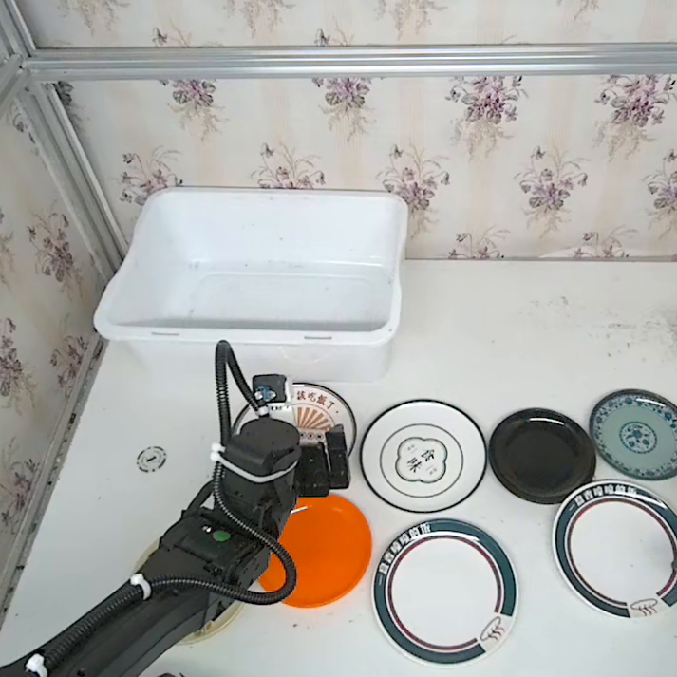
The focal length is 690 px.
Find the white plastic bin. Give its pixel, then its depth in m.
(300, 286), 1.198 m
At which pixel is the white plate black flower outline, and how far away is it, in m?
(420, 455), 0.982 m
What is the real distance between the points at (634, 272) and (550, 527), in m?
0.546
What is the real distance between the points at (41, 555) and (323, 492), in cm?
42.0
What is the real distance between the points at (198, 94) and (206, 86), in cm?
1.7
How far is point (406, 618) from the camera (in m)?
0.834
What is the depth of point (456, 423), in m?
1.012
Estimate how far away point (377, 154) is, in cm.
116.0
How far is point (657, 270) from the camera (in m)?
1.252
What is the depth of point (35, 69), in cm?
95.5
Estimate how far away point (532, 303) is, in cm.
118.7
